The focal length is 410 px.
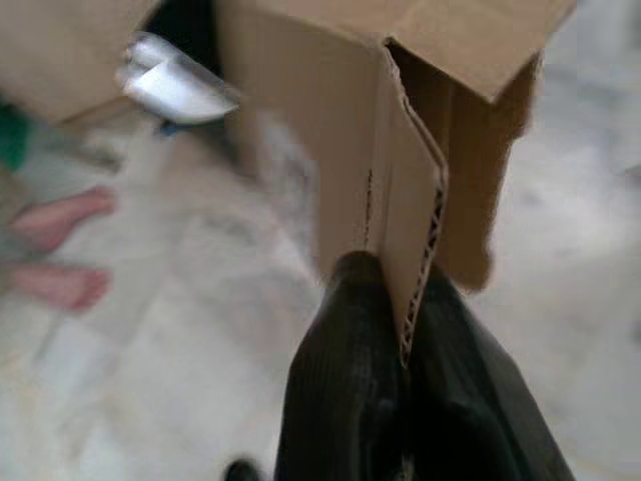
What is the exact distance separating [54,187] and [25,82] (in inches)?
10.37

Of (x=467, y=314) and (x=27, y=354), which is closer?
(x=467, y=314)

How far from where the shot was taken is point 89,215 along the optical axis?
91.0 cm

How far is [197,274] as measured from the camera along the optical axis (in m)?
0.827

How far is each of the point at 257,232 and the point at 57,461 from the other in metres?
0.596

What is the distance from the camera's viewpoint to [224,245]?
831 millimetres

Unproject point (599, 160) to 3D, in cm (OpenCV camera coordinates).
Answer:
(54.7, -14.8, 79.6)

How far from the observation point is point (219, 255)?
82.7 cm

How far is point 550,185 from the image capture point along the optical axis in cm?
79.3

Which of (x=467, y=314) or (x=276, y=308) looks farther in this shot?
(x=276, y=308)

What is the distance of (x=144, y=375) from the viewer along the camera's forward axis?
0.800 m

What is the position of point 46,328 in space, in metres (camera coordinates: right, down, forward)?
(-0.597, 0.200, 0.881)

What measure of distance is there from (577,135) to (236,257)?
72.3 centimetres

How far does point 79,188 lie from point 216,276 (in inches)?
17.51

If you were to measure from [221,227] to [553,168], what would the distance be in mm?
676

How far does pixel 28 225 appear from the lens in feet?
2.774

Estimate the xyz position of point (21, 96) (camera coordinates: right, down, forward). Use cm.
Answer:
(-62.7, -29.1, 85.0)

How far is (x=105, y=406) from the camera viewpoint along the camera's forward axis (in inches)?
31.62

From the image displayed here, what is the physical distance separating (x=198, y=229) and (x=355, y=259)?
814 millimetres

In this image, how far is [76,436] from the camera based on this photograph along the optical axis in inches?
31.60
